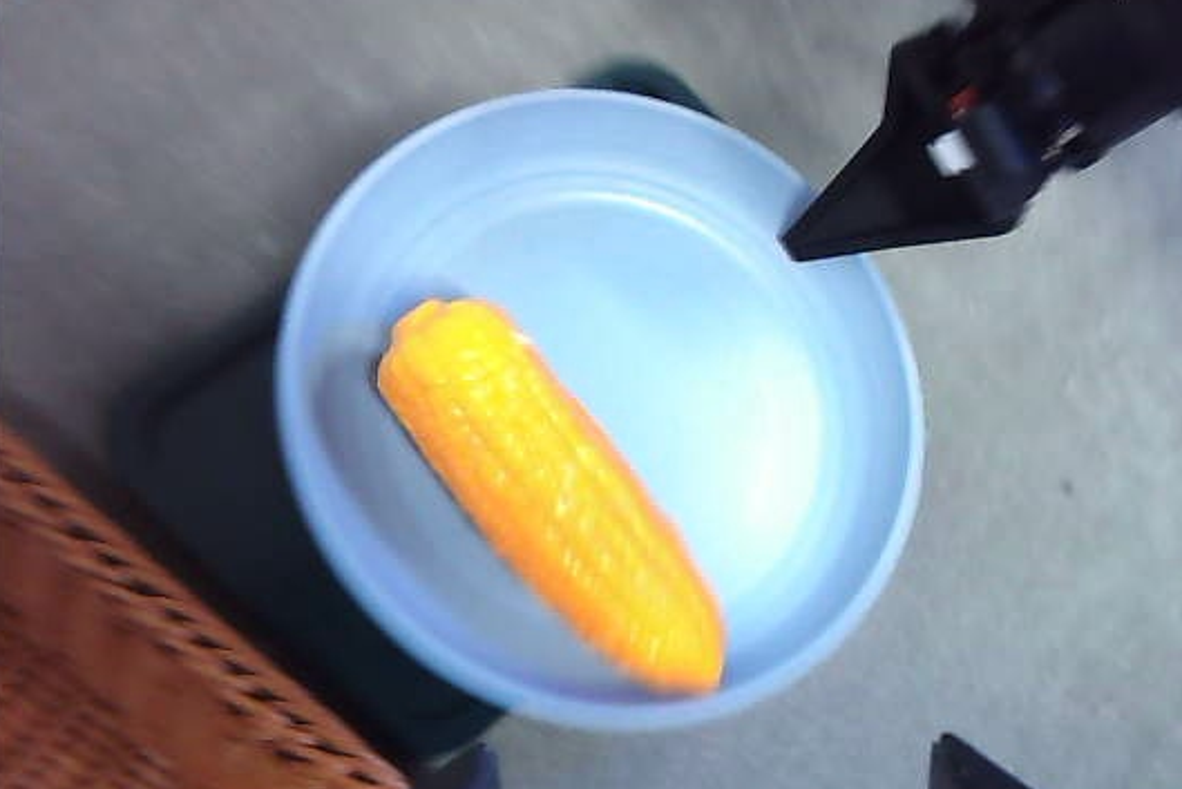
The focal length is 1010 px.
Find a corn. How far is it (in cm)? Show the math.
Position in the image: (490, 416)
Endpoints: (411, 314), (706, 690)
Span in pixels = sqrt((706 - 411)^2 + (690 - 314)^2) = 478 px
Actual span: about 15.2 cm
Depth = focal length * actual span / span in pixels = 1010 * 15.2 / 478 = 32.1 cm
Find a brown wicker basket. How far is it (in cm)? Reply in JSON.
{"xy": [168, 774], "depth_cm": 31.3}
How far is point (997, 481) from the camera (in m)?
0.436
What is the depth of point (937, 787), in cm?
11.9
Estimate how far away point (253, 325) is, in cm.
37.1
